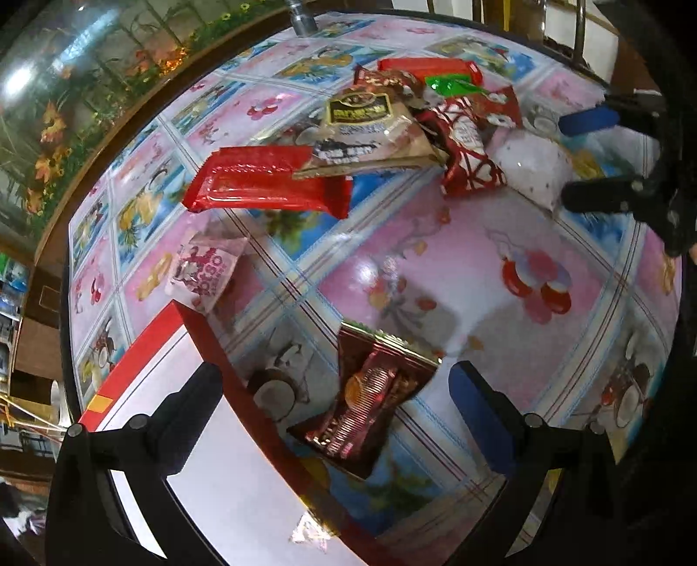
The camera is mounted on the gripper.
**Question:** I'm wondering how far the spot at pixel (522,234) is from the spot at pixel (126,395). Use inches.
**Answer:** About 11.5 in.

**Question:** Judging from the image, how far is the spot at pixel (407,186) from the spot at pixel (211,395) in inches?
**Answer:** About 6.1 in.

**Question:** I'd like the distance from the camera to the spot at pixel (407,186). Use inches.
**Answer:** About 6.1 in.

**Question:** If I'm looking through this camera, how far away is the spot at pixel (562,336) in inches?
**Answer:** About 3.9 in.

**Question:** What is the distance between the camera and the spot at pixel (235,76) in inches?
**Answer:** About 13.1 in.

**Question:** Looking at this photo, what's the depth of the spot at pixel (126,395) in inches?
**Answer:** About 5.8 in.

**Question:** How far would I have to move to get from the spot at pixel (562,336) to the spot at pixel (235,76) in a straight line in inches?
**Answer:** About 21.1 in.

